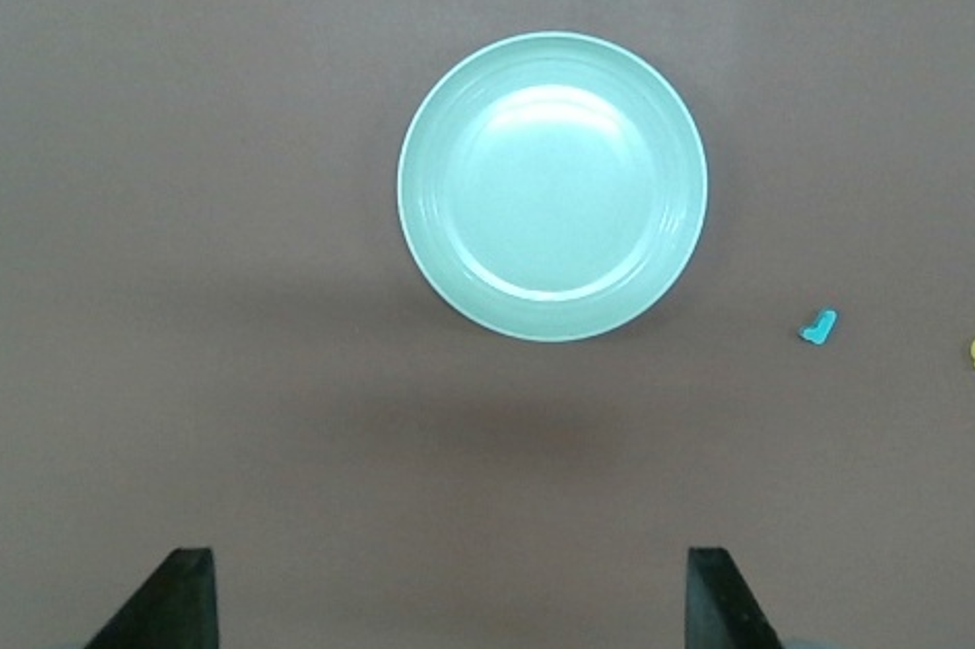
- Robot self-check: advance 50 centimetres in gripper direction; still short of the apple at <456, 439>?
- No apple in this image.
